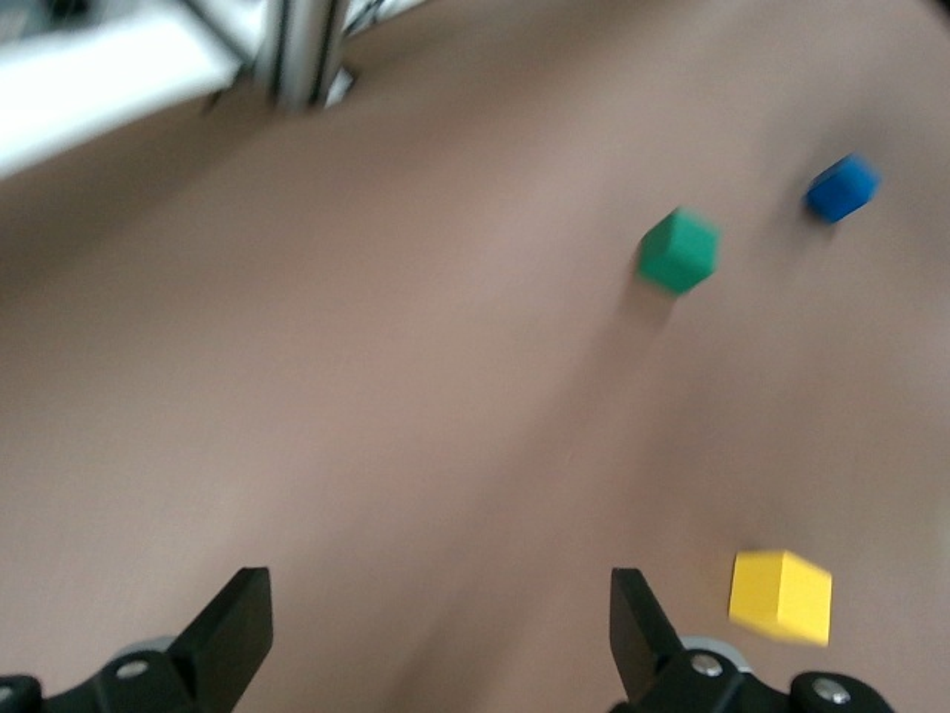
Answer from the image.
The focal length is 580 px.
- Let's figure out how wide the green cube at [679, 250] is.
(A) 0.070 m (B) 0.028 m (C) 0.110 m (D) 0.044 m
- A
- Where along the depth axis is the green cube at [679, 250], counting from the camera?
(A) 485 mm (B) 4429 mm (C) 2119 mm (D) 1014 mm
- A
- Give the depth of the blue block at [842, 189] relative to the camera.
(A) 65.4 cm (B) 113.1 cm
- A
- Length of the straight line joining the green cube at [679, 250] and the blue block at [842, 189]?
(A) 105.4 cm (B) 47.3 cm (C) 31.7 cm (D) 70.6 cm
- C
